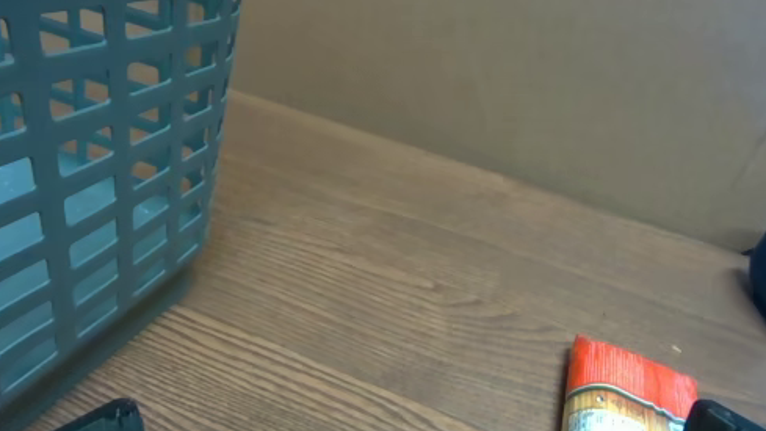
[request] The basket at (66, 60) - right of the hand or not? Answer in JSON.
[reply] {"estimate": false}
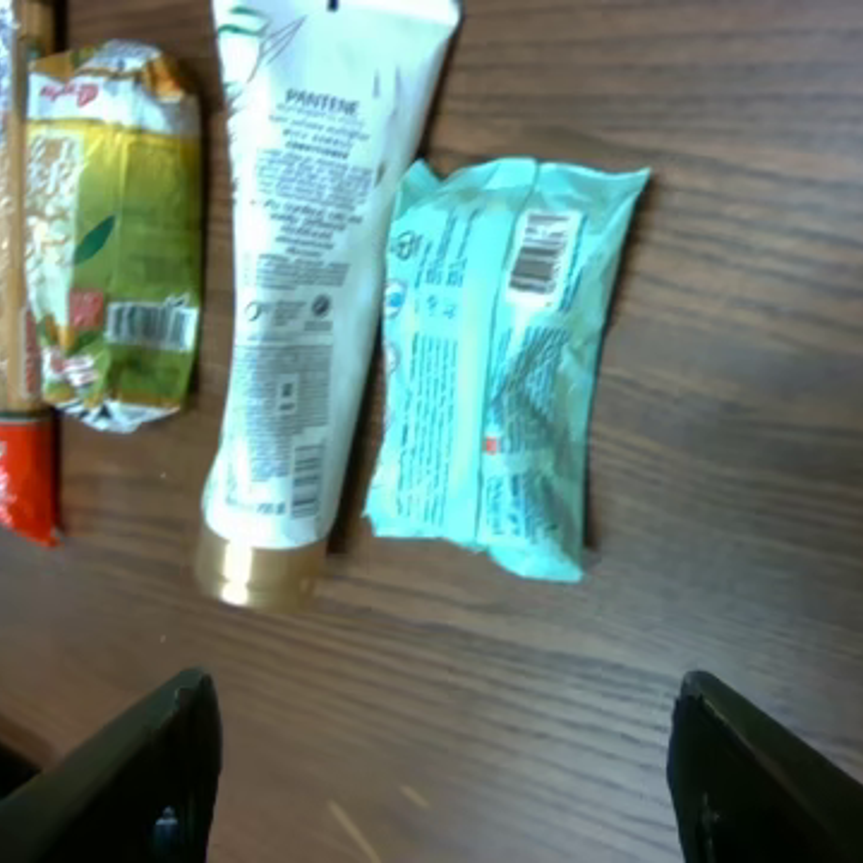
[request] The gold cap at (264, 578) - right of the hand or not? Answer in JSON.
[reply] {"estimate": false}
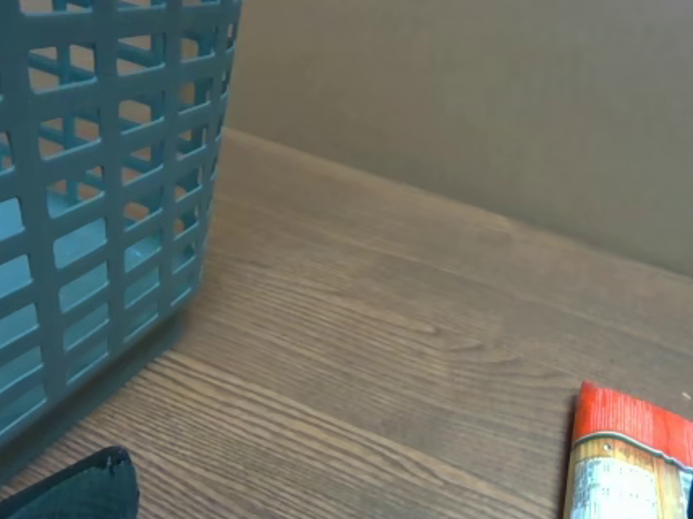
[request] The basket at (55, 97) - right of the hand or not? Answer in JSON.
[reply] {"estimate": false}
